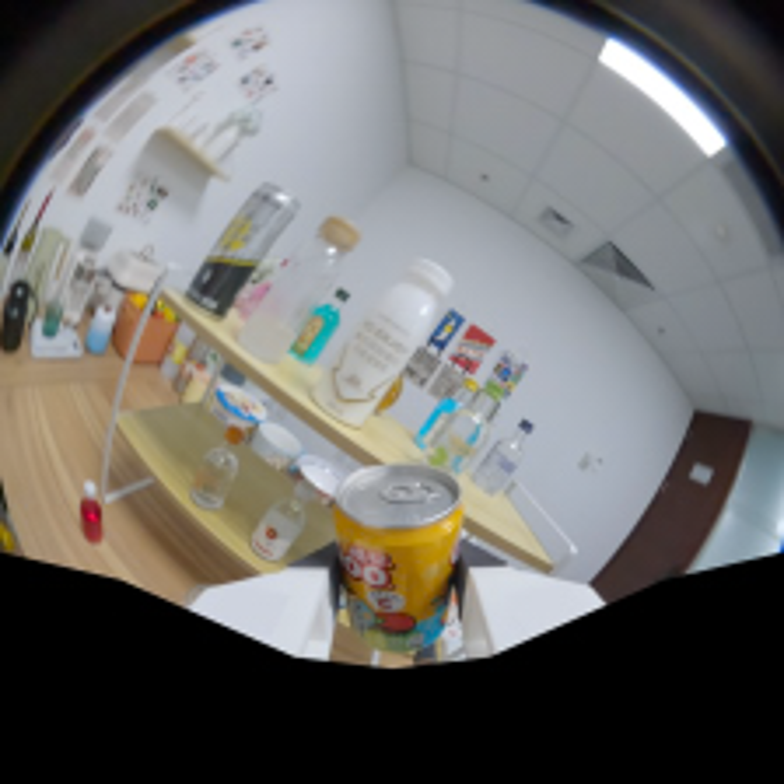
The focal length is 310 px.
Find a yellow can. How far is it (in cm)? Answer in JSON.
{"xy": [400, 558], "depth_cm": 8.8}
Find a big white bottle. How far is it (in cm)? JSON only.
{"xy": [390, 341], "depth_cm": 23.0}
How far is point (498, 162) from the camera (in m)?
1.433
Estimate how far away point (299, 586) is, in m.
0.081
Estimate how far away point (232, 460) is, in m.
0.266
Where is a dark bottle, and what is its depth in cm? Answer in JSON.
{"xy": [243, 250], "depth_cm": 24.0}
